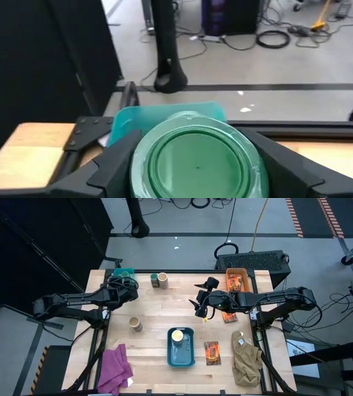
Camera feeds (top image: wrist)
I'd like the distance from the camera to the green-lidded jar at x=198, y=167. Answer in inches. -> It's roughly 3.1 inches from the lens.
